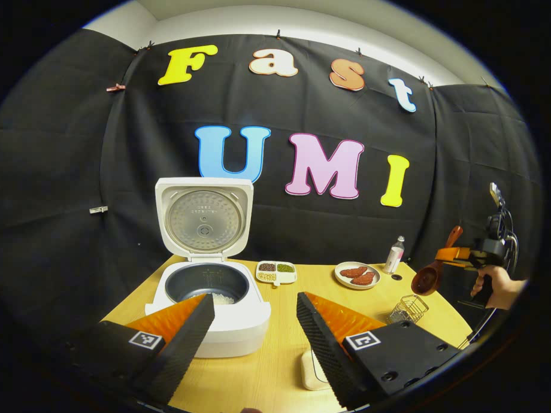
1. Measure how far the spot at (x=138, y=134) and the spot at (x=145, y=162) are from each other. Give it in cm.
about 16.8 centimetres
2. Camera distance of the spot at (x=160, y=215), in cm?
about 40.2 centimetres
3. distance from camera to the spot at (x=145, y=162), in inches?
about 27.9 inches
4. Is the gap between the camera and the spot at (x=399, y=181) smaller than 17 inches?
no
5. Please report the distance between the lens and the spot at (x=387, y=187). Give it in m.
about 0.840 metres
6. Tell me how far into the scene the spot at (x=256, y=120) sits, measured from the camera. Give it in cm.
about 75.4 centimetres
